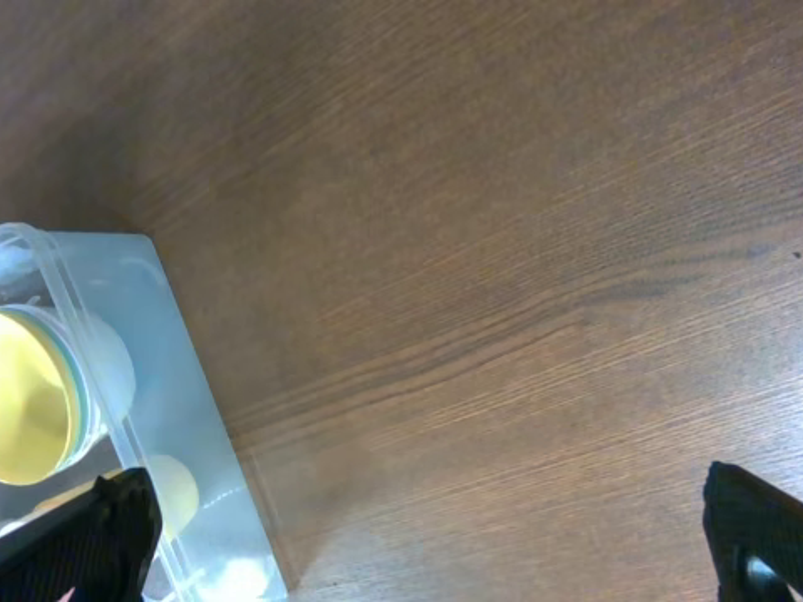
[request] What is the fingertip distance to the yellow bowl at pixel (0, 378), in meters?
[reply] 0.380 meters
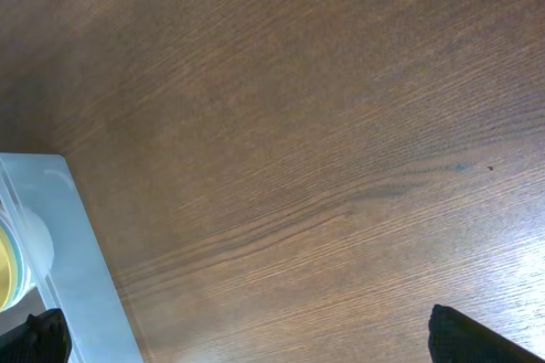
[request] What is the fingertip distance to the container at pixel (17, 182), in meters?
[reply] 0.292 meters
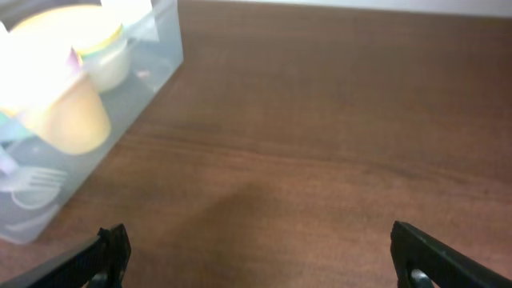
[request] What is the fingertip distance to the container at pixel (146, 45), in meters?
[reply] 0.264 meters
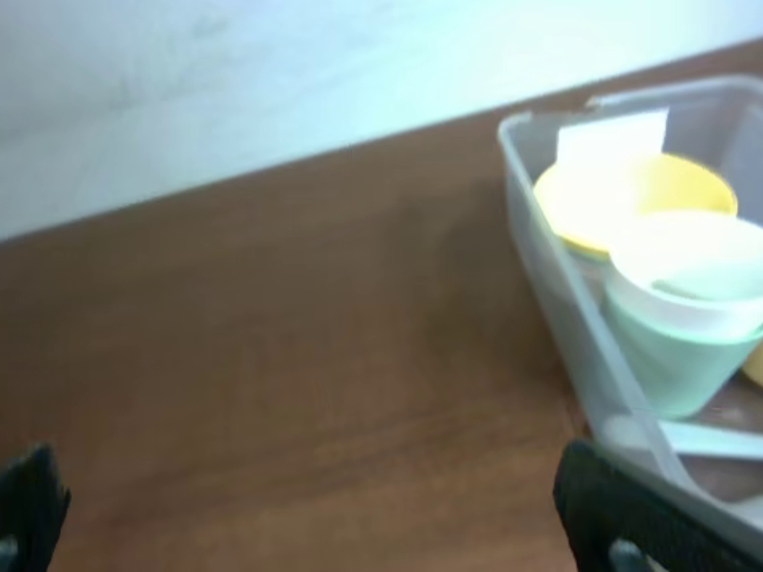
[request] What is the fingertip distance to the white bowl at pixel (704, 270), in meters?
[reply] 0.259 meters
